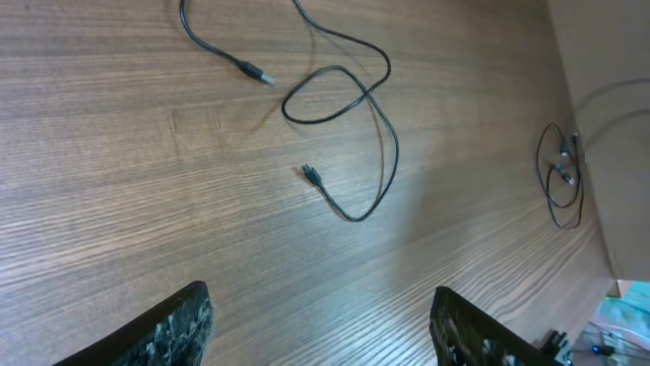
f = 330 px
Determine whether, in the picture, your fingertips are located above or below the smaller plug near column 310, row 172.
below
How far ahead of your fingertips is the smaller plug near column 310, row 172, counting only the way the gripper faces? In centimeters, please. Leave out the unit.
22.4
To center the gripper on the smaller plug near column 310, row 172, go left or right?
left
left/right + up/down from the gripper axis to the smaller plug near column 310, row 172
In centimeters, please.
left: 1.5, down: 6.0
